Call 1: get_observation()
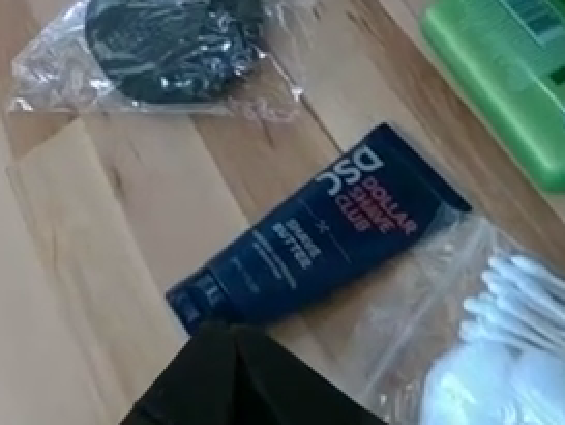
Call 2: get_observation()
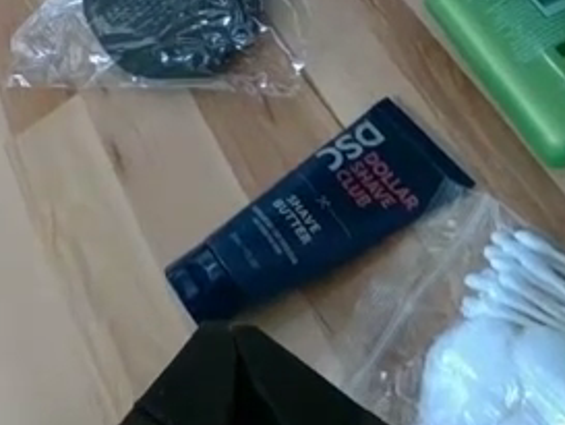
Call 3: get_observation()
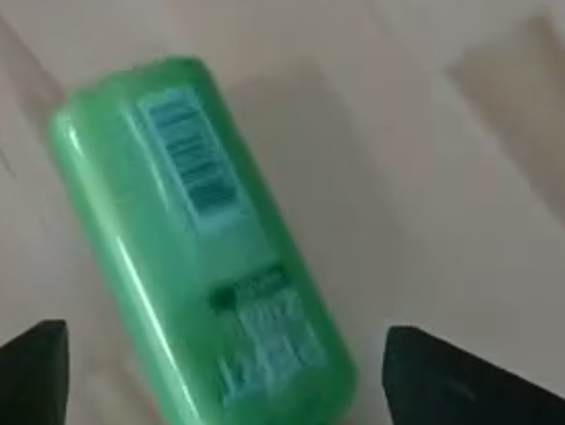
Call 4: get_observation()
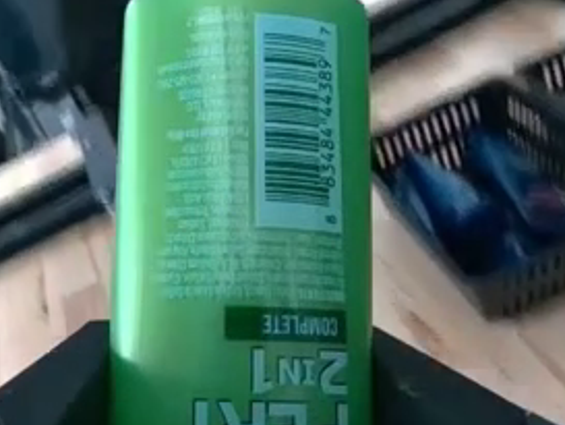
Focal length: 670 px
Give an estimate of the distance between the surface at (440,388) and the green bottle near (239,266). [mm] roughly 28 millimeters
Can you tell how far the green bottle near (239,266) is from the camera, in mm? roughly 84 millimeters
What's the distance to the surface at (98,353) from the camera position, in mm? roughly 89 millimeters
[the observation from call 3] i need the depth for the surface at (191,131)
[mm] roughly 130 millimeters
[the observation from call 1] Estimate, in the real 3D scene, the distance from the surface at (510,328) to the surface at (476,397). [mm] roughly 23 millimeters
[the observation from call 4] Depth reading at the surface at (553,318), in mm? roughly 380 millimeters
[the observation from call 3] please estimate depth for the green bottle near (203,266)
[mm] roughly 122 millimeters
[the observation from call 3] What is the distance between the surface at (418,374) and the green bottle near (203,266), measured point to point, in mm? roughly 44 millimeters
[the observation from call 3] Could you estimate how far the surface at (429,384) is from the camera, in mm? roughly 93 millimeters
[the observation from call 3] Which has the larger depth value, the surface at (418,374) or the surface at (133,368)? the surface at (133,368)
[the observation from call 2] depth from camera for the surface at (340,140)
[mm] roughly 244 millimeters
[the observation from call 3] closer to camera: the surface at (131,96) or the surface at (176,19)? the surface at (131,96)
